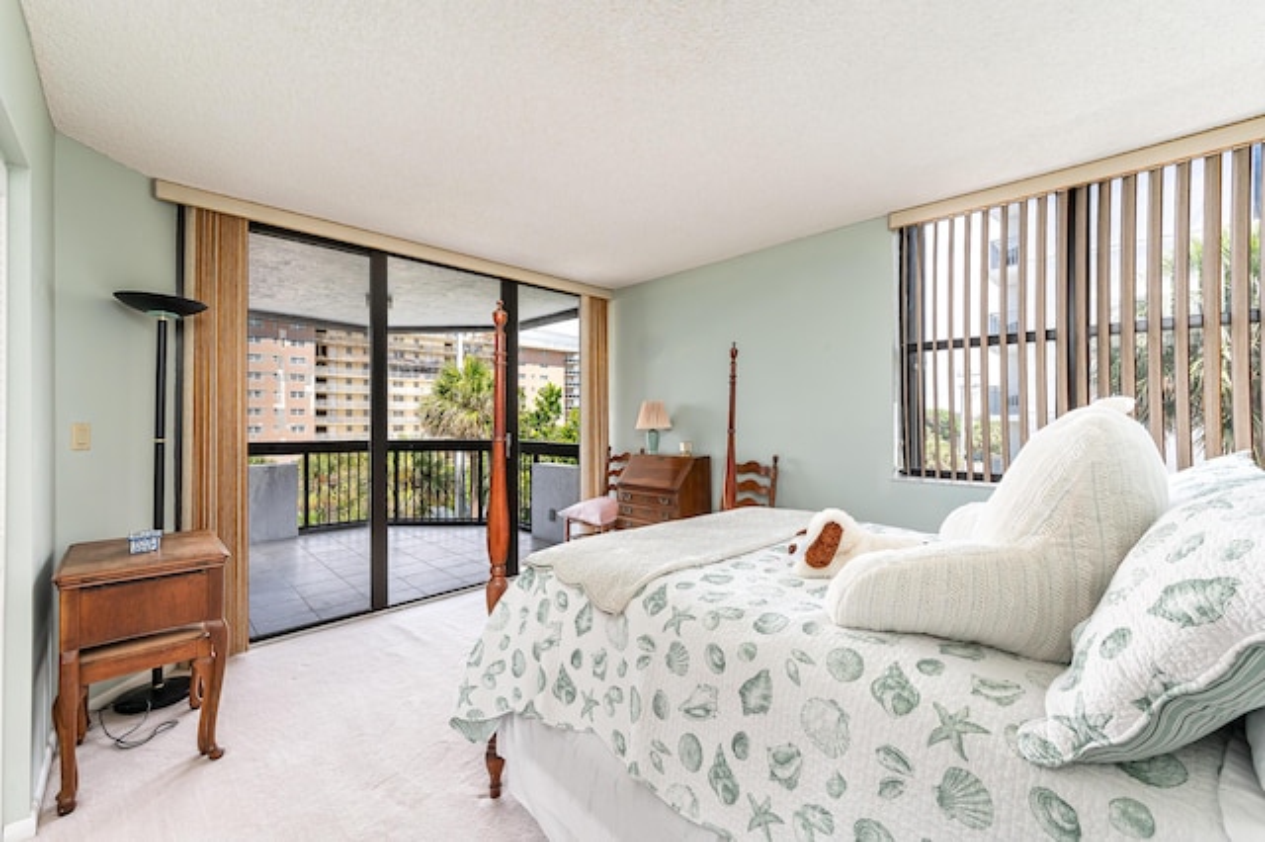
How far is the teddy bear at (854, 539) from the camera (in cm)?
158.8
